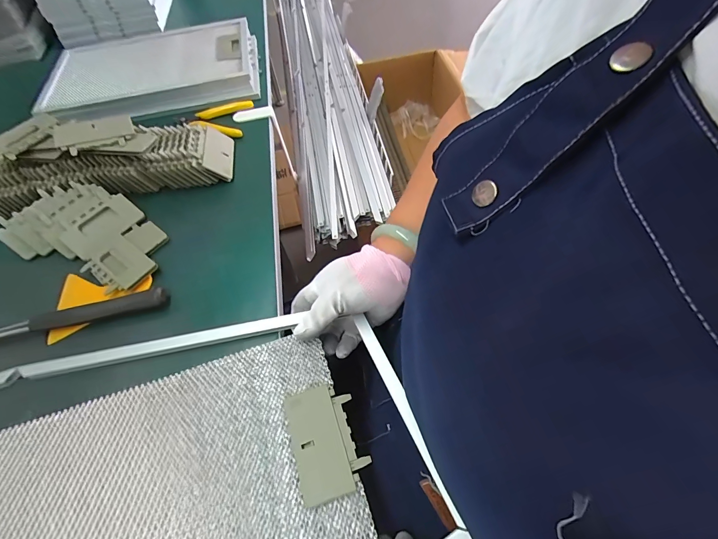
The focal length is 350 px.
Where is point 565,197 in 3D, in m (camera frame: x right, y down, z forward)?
(0.094, -0.033, 0.161)

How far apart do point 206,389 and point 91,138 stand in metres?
0.359

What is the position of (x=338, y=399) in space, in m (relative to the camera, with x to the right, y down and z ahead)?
(-0.019, 0.115, 0.312)

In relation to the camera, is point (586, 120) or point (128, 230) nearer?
point (586, 120)

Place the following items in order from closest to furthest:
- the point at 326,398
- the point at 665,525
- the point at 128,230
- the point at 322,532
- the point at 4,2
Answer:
1. the point at 665,525
2. the point at 322,532
3. the point at 326,398
4. the point at 128,230
5. the point at 4,2

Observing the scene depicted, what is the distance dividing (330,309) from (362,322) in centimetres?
3.6

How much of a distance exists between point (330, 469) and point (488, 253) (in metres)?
0.215

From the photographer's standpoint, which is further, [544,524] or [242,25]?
[242,25]

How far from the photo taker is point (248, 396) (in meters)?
0.321

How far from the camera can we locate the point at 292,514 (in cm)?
27.1

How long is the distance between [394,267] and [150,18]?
72.2 cm

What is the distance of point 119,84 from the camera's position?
30.40 inches

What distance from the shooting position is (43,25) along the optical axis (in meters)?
0.677

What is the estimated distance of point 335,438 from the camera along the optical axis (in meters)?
0.294

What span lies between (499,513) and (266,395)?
0.220 meters

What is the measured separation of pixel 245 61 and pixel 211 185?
269 mm

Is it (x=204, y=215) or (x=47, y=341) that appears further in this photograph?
(x=204, y=215)

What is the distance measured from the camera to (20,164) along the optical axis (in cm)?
44.2

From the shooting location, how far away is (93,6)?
66.9 cm

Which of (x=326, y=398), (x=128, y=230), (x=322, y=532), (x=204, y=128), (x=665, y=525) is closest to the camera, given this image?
(x=665, y=525)

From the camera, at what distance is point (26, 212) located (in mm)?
420

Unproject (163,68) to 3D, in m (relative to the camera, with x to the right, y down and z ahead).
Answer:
(-0.407, -0.420, 0.736)

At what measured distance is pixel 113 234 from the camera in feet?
1.389
